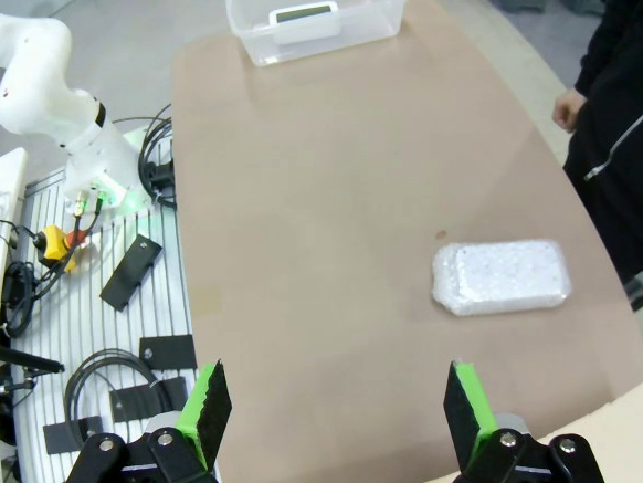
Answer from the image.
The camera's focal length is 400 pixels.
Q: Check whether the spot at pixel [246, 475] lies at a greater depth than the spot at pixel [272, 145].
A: no
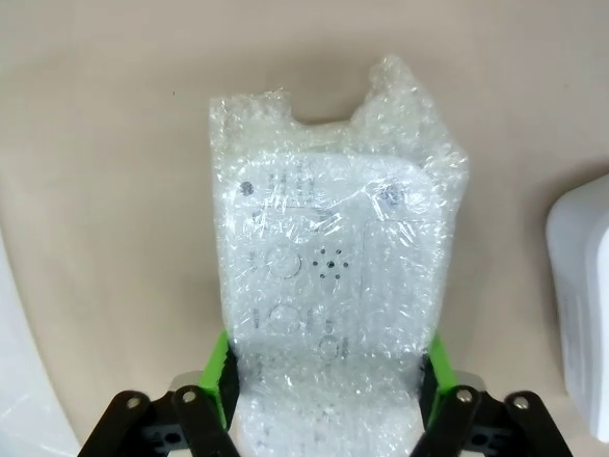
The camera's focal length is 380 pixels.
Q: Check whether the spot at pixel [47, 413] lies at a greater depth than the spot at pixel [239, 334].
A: yes
